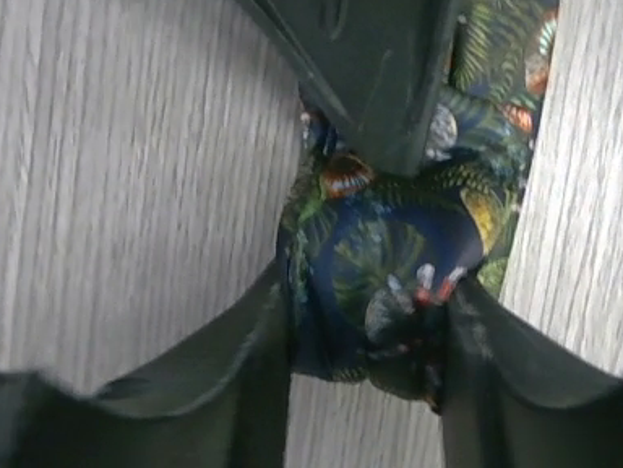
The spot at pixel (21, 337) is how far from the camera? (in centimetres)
Approx. 16.8cm.
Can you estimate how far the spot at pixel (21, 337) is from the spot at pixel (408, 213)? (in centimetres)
Approx. 10.5cm.
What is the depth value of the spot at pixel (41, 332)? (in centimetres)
Approx. 16.8cm.
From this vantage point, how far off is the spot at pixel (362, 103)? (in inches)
Approx. 4.7in.
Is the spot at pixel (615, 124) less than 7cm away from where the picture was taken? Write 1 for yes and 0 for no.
0
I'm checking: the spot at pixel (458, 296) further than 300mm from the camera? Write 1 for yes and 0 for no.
0
